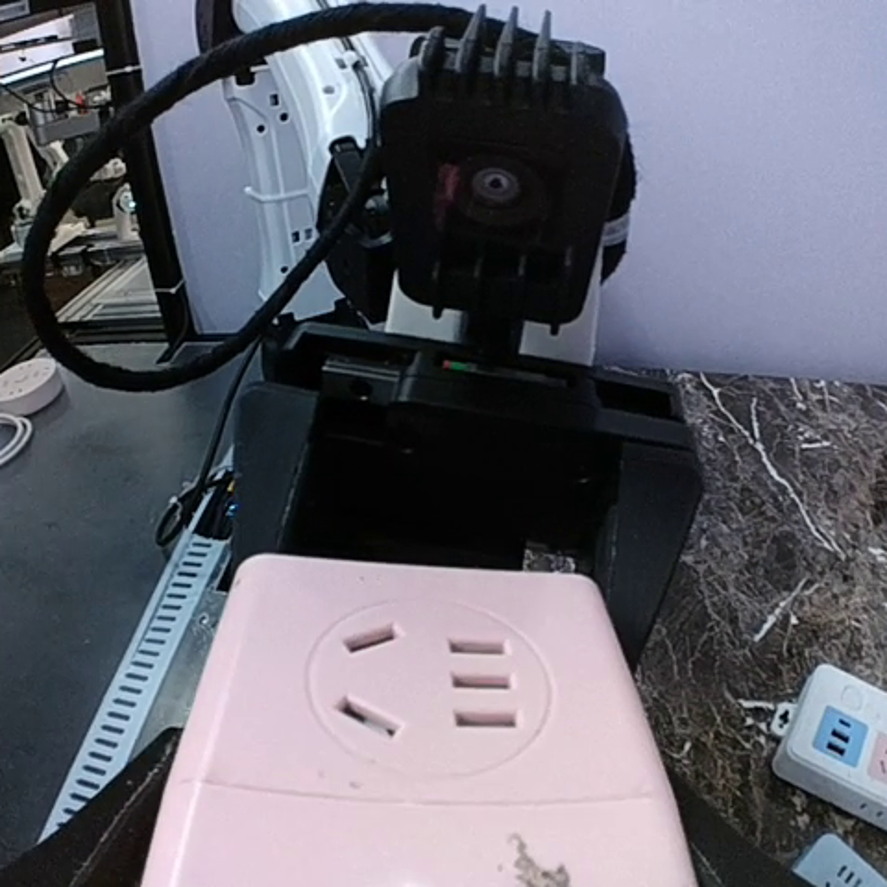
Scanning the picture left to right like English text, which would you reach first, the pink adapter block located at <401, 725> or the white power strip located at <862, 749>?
the pink adapter block
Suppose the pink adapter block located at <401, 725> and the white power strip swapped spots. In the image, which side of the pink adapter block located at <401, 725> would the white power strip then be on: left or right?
left
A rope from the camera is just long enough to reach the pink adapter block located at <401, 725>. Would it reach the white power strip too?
no
